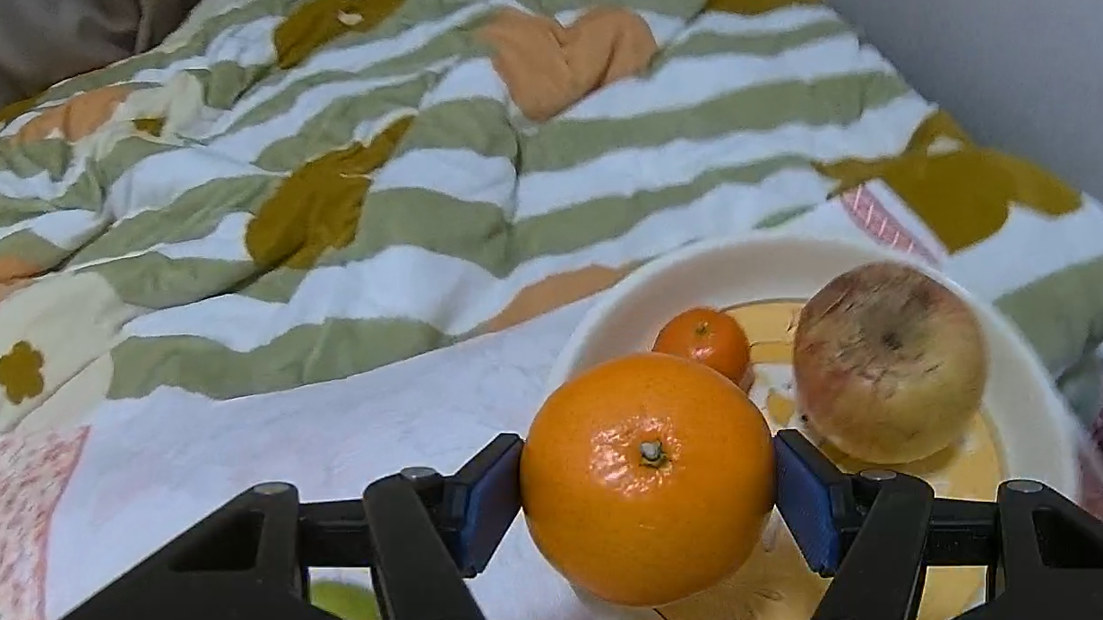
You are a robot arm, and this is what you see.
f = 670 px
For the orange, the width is 2.1 inches.
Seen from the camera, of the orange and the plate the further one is the plate.
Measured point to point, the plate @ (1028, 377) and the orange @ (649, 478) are 7.6 inches apart.
